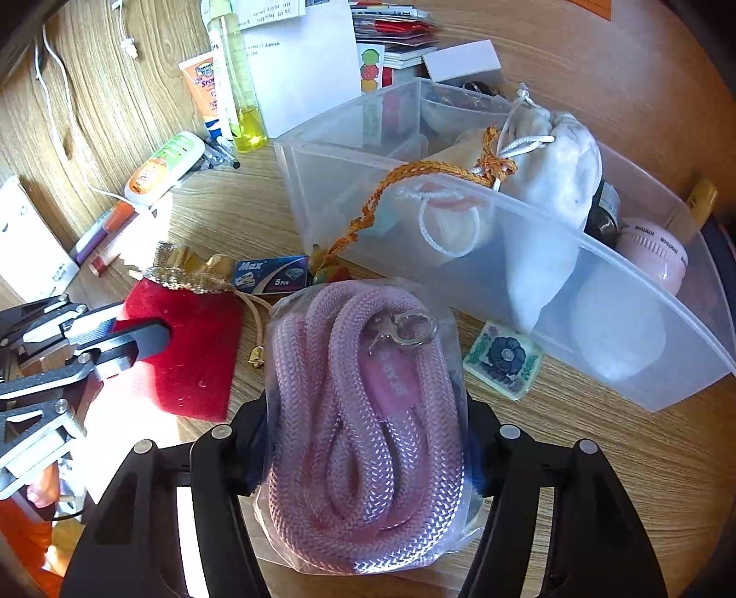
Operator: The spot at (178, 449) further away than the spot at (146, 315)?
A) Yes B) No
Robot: B
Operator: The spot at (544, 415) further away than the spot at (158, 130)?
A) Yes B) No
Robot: B
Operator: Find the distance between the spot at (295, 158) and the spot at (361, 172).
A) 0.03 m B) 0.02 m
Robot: A
